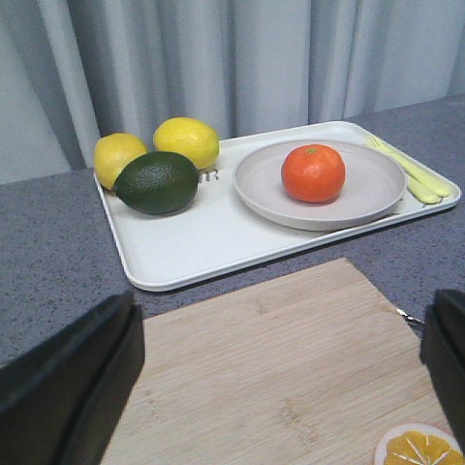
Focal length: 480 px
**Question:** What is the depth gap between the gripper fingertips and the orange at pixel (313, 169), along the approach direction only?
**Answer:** 387 millimeters

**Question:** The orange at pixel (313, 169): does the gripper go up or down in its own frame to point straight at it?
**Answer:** Down

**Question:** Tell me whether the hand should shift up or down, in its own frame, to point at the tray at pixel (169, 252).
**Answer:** Down

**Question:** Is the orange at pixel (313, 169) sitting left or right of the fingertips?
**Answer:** Right

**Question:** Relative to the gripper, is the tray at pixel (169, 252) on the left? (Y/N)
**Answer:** Y

